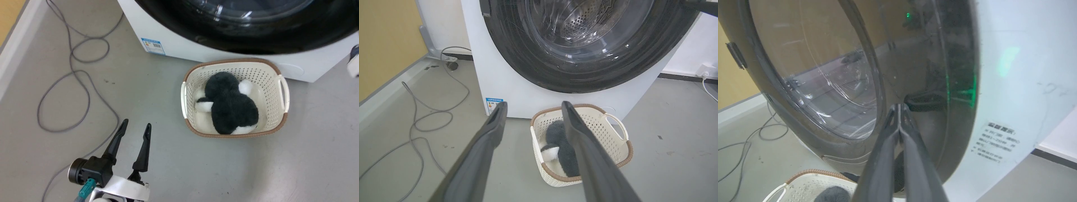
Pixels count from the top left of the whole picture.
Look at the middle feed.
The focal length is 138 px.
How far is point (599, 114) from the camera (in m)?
0.53
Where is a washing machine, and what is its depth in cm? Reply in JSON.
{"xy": [493, 78], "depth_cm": 46.8}
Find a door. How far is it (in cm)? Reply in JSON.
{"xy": [583, 73], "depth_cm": 41.4}
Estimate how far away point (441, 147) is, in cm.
52.5
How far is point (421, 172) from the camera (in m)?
0.45
